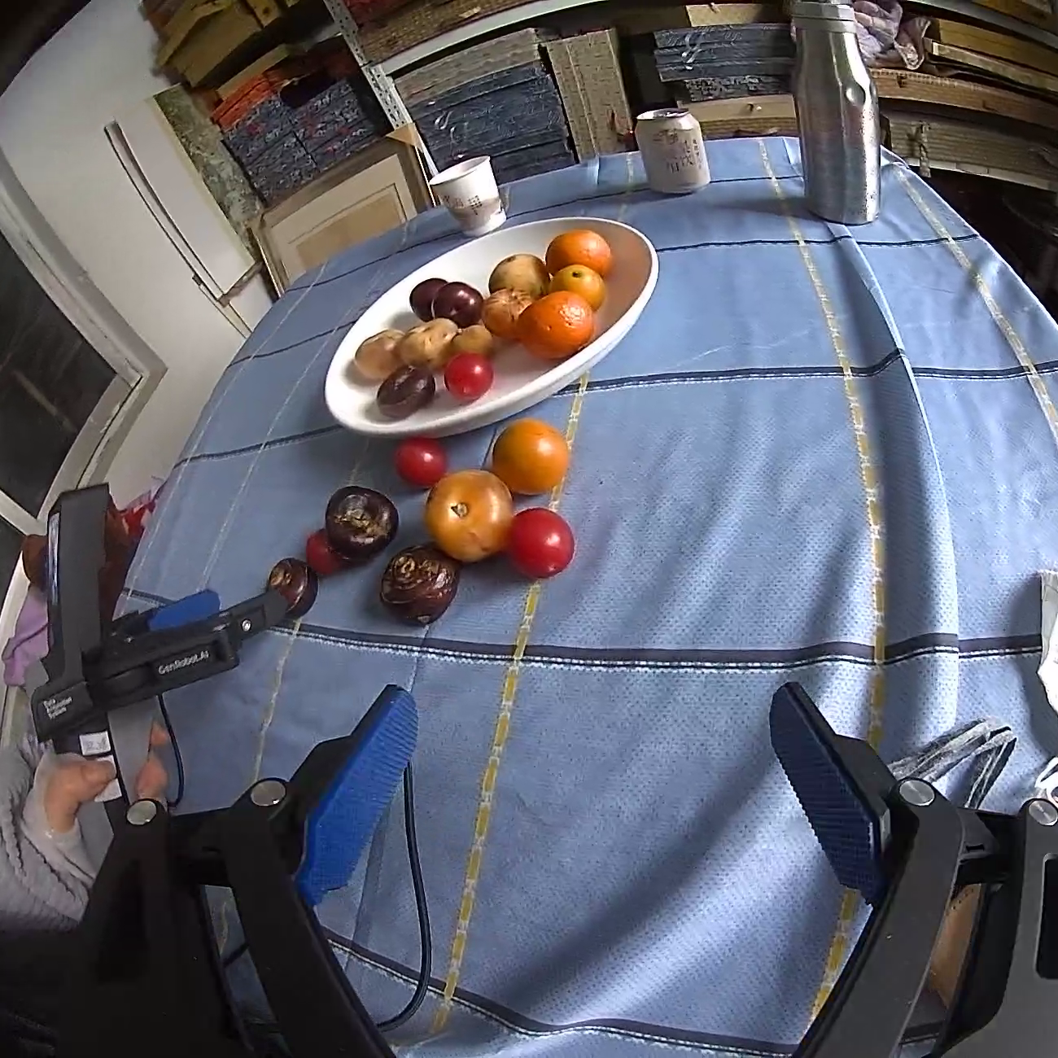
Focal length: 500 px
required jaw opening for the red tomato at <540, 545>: 1.2 inches
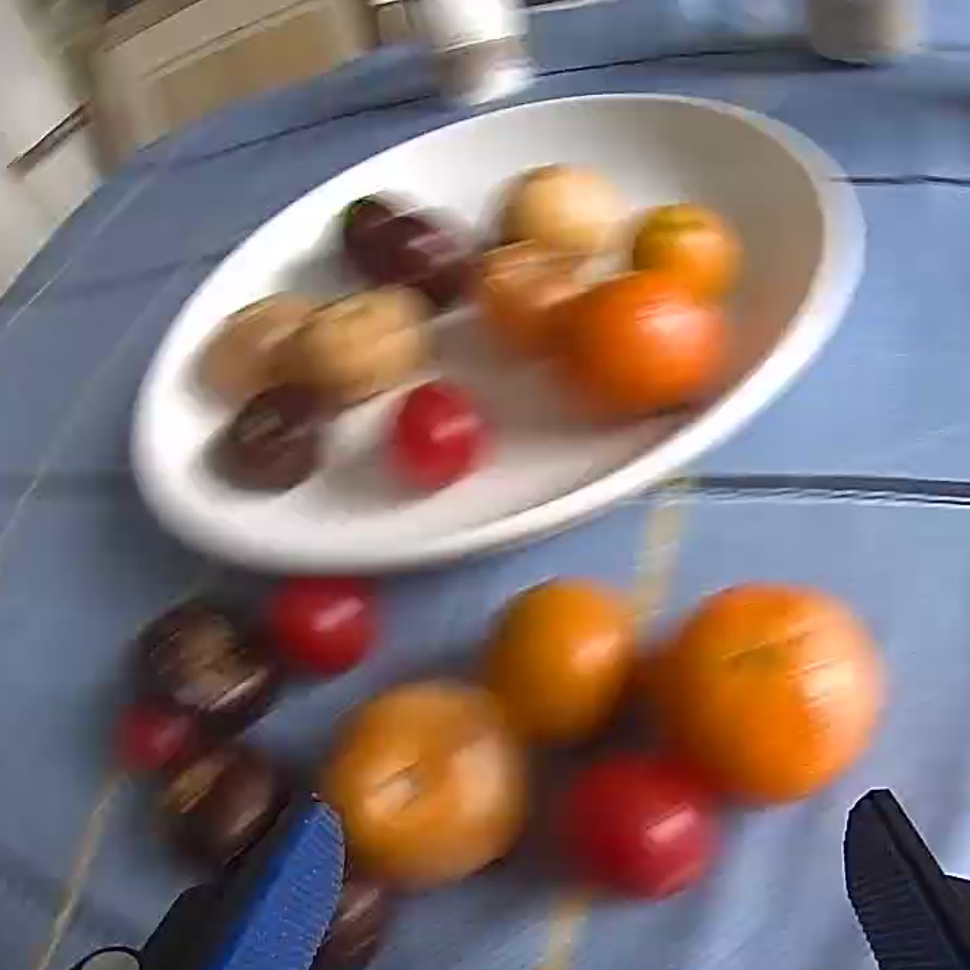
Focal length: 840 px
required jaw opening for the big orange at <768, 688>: 1.8 inches
